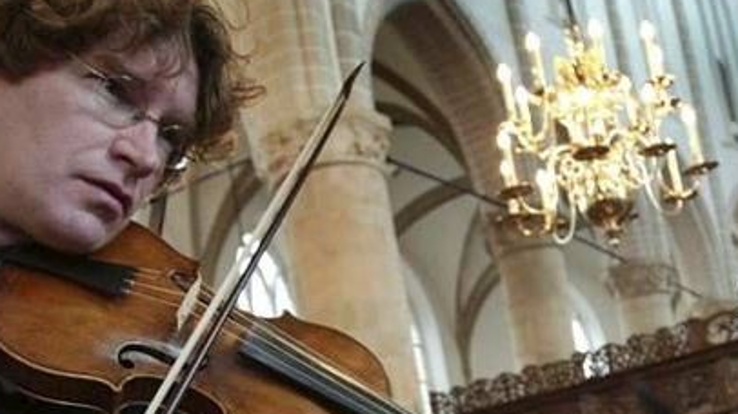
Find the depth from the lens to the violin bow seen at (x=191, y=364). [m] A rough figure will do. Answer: 1.4
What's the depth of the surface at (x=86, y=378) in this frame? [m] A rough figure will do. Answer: 1.4
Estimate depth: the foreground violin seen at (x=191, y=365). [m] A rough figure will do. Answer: 1.4
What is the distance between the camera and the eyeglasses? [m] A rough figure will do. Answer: 1.4
